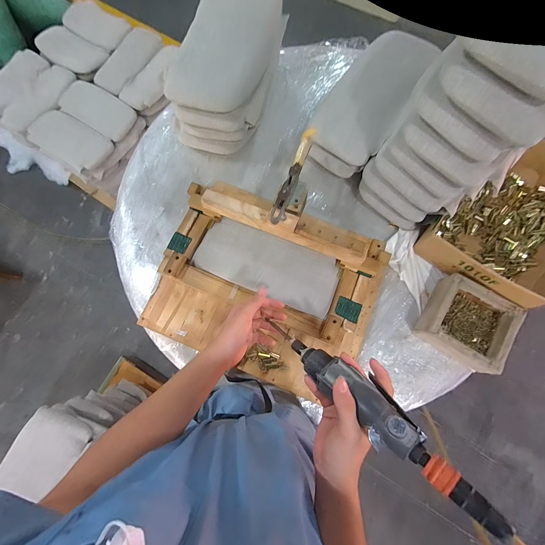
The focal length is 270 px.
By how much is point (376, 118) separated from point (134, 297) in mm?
803

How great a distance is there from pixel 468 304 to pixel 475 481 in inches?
42.94

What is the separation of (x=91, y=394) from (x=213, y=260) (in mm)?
844

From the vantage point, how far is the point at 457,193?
1.901 ft

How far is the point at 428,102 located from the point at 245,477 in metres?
0.64

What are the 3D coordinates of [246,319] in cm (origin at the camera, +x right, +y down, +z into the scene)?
(-4.3, 8.0, 45.3)

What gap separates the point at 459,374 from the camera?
0.66 meters

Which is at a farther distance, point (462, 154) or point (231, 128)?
point (231, 128)

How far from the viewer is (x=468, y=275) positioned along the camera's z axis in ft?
2.13

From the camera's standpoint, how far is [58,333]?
5.152 ft

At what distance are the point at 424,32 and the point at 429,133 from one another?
81.51 inches

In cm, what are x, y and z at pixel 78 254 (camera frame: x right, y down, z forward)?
(-121.0, -11.4, 167.0)

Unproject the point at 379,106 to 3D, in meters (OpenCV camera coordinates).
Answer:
(0.278, -0.434, 0.701)

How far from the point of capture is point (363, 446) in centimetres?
33.1

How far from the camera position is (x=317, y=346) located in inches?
25.70

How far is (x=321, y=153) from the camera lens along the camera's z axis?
73.9 cm

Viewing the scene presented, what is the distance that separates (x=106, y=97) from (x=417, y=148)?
1775mm

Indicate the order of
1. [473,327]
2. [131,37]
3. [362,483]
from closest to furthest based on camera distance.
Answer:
[473,327]
[362,483]
[131,37]

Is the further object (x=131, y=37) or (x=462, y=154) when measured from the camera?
(x=131, y=37)

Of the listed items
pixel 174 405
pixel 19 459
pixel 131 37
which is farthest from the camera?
pixel 131 37

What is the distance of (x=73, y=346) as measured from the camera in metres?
1.52

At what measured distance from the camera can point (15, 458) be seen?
31.83 inches

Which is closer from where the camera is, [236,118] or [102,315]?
[236,118]
